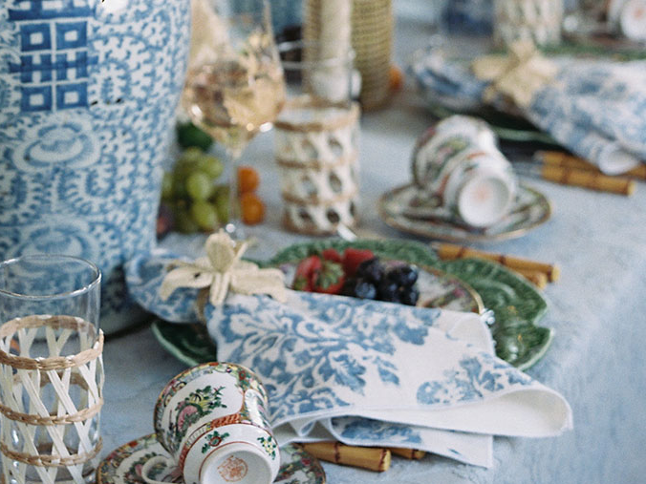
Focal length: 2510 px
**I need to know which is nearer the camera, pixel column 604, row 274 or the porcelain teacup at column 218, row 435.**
The porcelain teacup at column 218, row 435

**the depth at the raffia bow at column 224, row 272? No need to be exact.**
Roughly 1.8 m

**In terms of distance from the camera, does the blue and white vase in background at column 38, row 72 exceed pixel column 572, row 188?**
Nope

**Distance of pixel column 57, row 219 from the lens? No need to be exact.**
Roughly 1.8 m

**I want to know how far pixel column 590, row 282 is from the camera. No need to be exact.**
Roughly 1.9 m

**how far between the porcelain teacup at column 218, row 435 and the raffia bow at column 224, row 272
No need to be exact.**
Roughly 0.2 m

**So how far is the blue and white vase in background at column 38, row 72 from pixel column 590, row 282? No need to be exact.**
Roughly 0.5 m

